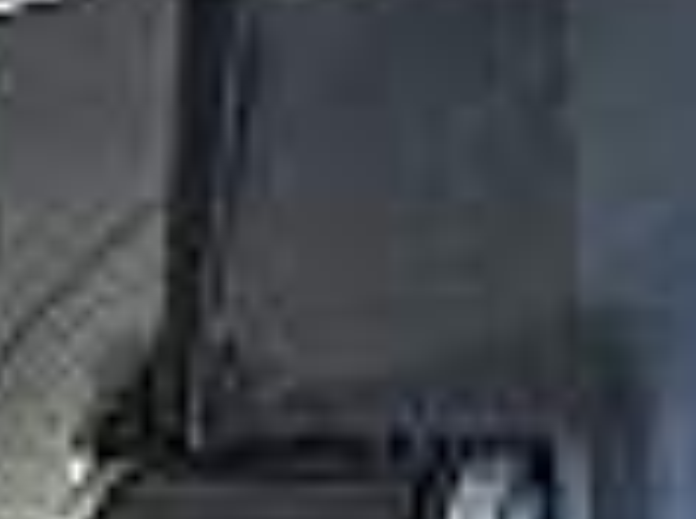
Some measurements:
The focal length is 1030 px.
### quick check: the spot at pixel (324,100) or the spot at pixel (642,230) closer to cam?
the spot at pixel (642,230)

### I'm checking: the spot at pixel (100,17) further than 1200 millimetres from the camera? Yes or no?
no

### Okay, the spot at pixel (489,513) versus the spot at pixel (536,395): which one's closer to the camera?
the spot at pixel (489,513)

